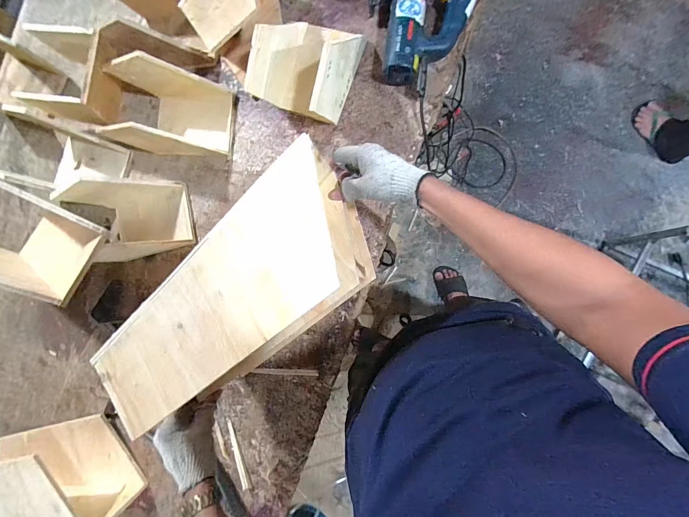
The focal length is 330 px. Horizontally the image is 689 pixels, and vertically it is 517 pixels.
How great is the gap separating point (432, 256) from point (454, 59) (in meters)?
0.789

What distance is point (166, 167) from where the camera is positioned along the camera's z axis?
0.711 meters

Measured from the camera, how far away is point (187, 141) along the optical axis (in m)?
0.658

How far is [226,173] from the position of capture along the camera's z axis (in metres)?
0.682

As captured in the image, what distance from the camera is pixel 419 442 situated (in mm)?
300

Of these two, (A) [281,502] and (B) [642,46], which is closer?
(A) [281,502]

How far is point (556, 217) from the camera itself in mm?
1224

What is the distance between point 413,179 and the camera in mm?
425

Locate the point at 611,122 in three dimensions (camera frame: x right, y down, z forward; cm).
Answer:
(98.4, -50.1, 120.1)

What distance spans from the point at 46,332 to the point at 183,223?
0.429 meters

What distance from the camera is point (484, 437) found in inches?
10.31

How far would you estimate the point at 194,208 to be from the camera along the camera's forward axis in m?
0.694

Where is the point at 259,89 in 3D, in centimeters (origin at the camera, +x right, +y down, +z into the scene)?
(-15.1, -30.1, 58.0)

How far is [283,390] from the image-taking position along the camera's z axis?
2.117ft

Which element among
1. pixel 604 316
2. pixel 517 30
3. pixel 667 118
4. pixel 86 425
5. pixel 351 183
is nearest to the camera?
pixel 604 316

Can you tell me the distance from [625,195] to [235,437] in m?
1.462

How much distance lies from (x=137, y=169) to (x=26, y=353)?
505mm

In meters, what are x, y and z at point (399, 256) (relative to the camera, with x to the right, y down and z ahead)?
(0.226, -0.008, 1.328)

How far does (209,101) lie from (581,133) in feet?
4.255

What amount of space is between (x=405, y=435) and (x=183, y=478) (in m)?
0.342

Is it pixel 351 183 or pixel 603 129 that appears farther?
pixel 603 129

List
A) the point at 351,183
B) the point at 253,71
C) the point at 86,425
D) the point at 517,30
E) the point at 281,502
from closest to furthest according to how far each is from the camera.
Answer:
the point at 351,183 → the point at 253,71 → the point at 281,502 → the point at 86,425 → the point at 517,30

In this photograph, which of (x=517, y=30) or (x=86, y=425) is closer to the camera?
(x=86, y=425)
